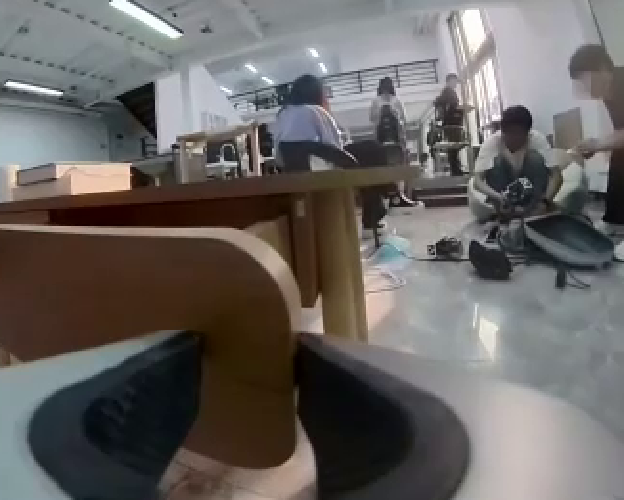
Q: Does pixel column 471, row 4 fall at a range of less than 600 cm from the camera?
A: yes
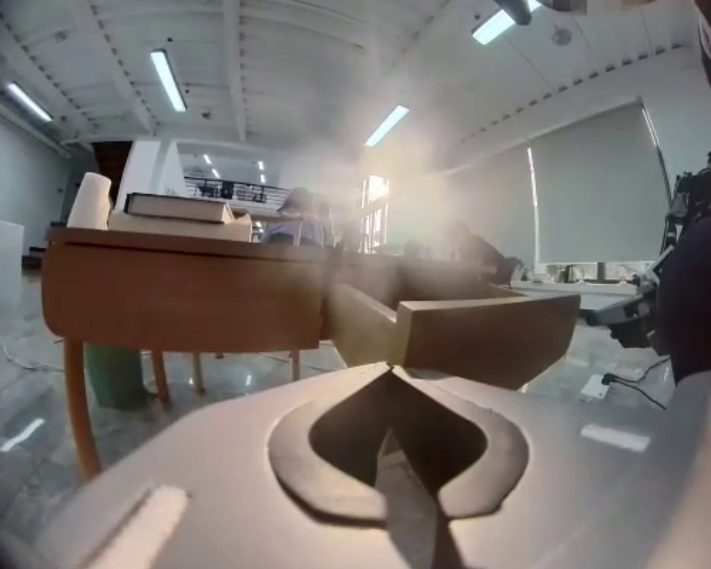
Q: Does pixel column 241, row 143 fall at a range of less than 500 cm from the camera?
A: yes
